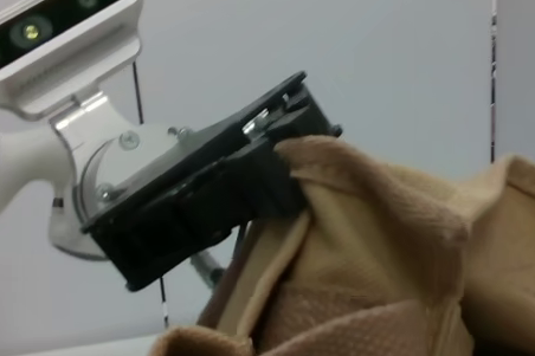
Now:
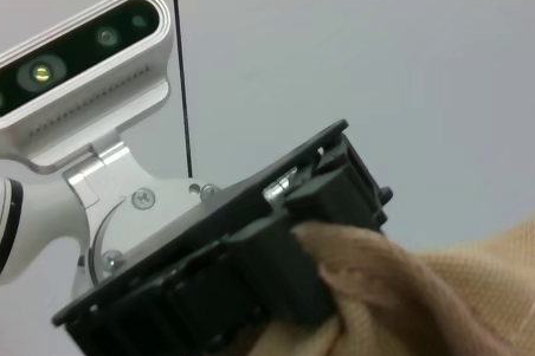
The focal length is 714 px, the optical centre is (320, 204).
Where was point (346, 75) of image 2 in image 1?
[294, 36]
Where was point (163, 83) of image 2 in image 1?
[135, 39]
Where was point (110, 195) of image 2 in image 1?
[93, 139]
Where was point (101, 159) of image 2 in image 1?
[82, 107]
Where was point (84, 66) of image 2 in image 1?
[68, 25]
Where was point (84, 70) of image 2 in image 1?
[68, 28]
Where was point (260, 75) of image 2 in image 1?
[213, 36]
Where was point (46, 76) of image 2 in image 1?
[35, 34]
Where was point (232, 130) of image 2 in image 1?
[188, 90]
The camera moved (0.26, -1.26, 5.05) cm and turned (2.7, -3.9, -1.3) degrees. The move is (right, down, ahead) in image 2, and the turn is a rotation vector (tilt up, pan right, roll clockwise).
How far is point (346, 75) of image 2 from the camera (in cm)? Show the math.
Match in image 1: (294, 36)
Lens distortion: small
With the camera's turn undone = (294, 36) rotated by (-2.7, 3.9, 1.3) degrees = (346, 71)
Disparity in y = 71 - 75 = -4 px, too small to triangulate
Depth ≈ 70.9 cm
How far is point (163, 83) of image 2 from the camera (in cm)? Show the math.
Match in image 1: (135, 39)
Lens distortion: small
With the camera's turn undone = (135, 39) rotated by (-2.7, 3.9, 1.3) degrees = (191, 73)
Disparity in x = 191 - 163 = 28 px
Pixels from centre = 191 - 320 = -129 px
Depth = (focal length · move right - pixels from centre · move ahead) / disparity = (714 · 0.26 - (-129) · 5.05) / 28 = (185.64 - (-651.45)) / 28 = 837.09 / 28 = 29.9 cm
